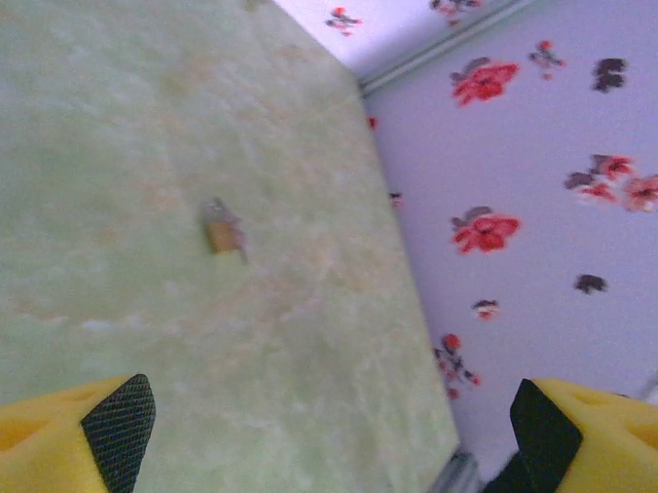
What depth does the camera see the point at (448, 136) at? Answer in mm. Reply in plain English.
The point at (448, 136) has a depth from the camera of 762 mm.
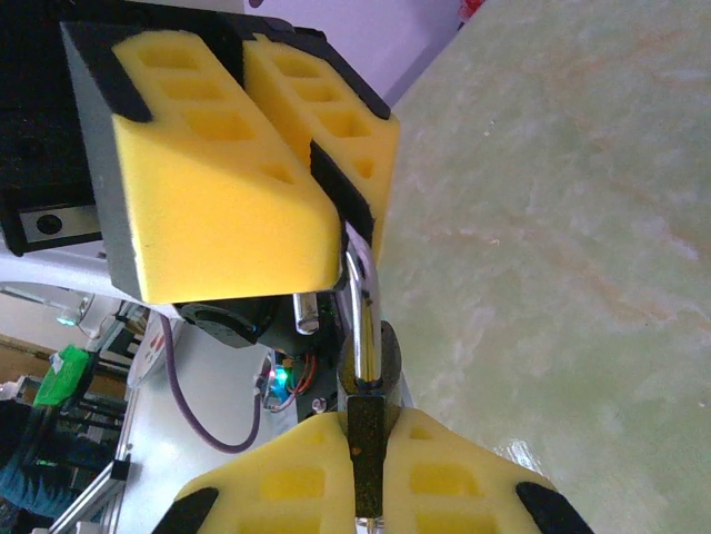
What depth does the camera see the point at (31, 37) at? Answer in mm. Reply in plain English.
The point at (31, 37) has a depth from the camera of 93 mm.
